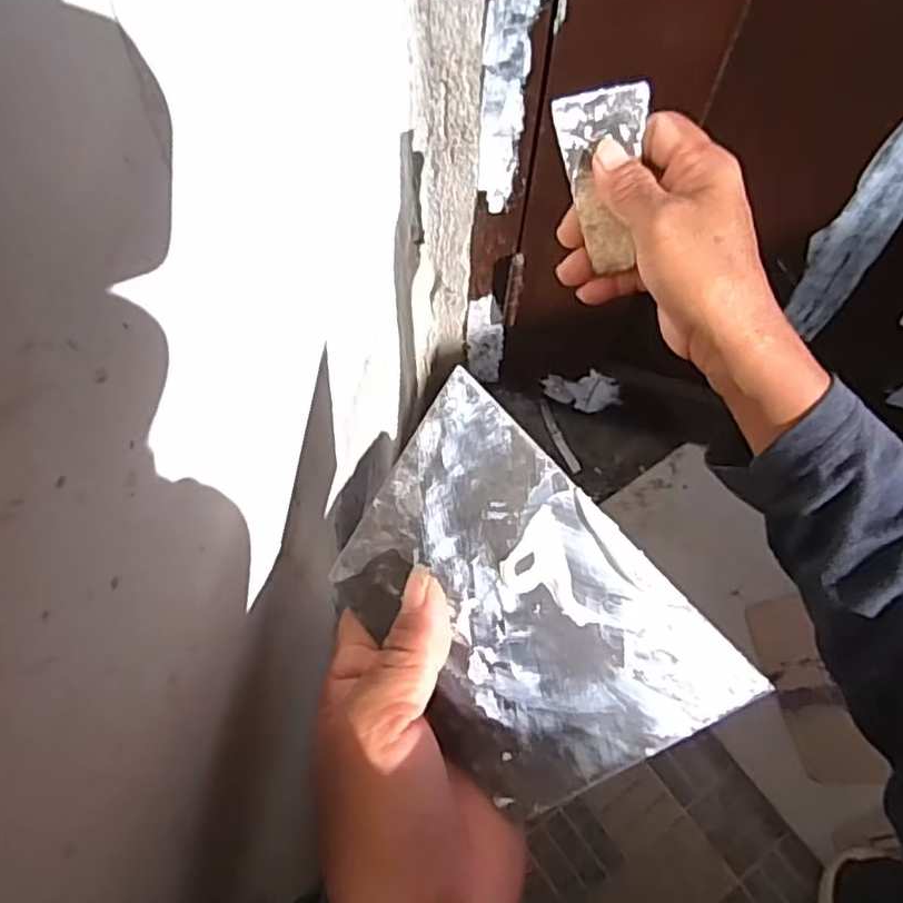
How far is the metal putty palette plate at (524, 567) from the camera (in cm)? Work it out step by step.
Opposite edges: (451, 371), (766, 697)
Physical size across the view ≈ 16.2 cm
Size in pixels = √((766 − 451)² + (697 − 371)²) = 453 px
Focal length ≈ 730 px
Depth = focal length × physical size / size in pixels = 730 × 16.2 / 453 = 26.1 cm
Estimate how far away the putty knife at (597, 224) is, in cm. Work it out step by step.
Opposite edges: (601, 87), (601, 275)
Physical size across the view ≈ 10.1 cm
Size in pixels = 275 − 87 = 188 px
Depth = focal length × physical size / size in pixels = 730 × 10.1 / 188 = 39.2 cm
